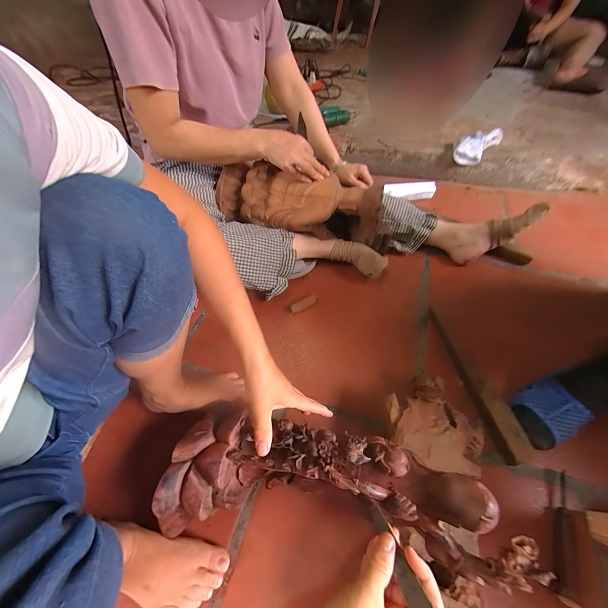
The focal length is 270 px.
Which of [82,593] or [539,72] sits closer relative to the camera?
[82,593]

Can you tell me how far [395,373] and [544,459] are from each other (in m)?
0.274

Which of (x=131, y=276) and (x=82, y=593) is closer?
(x=82, y=593)

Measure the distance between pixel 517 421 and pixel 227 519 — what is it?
0.511 m

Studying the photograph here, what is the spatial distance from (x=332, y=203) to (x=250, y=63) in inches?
14.62

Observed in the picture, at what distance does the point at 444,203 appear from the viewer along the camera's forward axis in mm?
1008

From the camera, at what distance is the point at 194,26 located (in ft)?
1.605

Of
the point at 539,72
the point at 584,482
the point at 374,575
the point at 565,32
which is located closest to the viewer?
the point at 374,575

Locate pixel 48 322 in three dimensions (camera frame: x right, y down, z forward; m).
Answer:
(-0.192, 0.014, 0.204)

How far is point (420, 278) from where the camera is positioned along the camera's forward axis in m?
0.745

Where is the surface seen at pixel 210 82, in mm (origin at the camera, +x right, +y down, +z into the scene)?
(-195, -461, 566)

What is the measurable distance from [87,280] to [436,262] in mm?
787

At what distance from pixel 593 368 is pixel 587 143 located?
111.8 centimetres

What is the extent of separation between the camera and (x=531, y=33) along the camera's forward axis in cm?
159.1

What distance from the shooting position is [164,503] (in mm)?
364

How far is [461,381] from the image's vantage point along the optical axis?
555mm

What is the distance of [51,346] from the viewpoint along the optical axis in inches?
8.64

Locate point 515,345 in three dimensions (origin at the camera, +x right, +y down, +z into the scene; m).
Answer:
(0.574, 0.114, 0.737)

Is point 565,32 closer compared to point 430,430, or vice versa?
point 430,430

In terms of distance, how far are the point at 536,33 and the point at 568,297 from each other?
1993 millimetres

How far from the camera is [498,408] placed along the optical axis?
19.23 inches

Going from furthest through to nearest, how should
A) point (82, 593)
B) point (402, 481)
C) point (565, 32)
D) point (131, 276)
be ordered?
point (565, 32)
point (402, 481)
point (131, 276)
point (82, 593)

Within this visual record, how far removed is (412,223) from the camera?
29.64 inches
